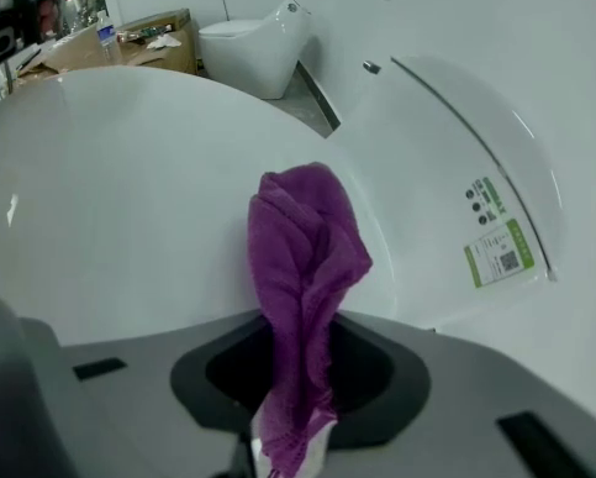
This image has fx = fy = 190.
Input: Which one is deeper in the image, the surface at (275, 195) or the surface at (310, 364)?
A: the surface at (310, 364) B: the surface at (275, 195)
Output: B: the surface at (275, 195)
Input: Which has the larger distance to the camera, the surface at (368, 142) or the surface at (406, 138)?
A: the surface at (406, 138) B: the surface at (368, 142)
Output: B: the surface at (368, 142)
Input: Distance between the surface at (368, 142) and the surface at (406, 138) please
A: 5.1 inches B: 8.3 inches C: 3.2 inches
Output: C: 3.2 inches
